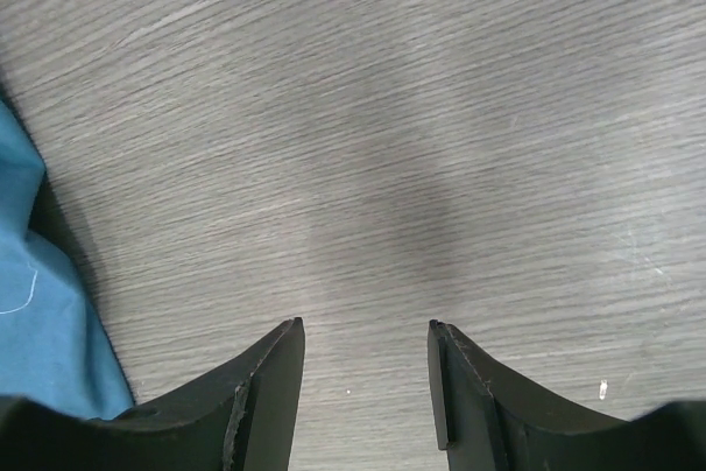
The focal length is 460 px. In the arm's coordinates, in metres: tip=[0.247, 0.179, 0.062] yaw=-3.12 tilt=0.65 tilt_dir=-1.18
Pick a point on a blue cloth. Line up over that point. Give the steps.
Blue cloth: pixel (58, 360)
Where the gripper would land: (398, 292)
Offset right in the picture ≈ -0.179 m
Offset up in the picture ≈ -0.049 m
Picture right, in the arm's axes = (cos(yaw), sin(yaw)) = (cos(-3.12), sin(-3.12)) = (-1.000, -0.022)
Picture up, in the arm's axes = (-sin(yaw), cos(yaw)) = (0.022, -1.000)
Move = offset right × picture right + offset up × picture up = -0.179 × (-1.000, -0.022) + (-0.049) × (0.022, -1.000) = (0.178, 0.053) m
Goal = tip + move = (0.247, 0.179) + (0.178, 0.053) = (0.425, 0.232) m
Length of the move = √(0.178² + 0.053²) = 0.186 m
Lined up before the move (within 0.02 m)? 0.186 ≥ 0.02, so no
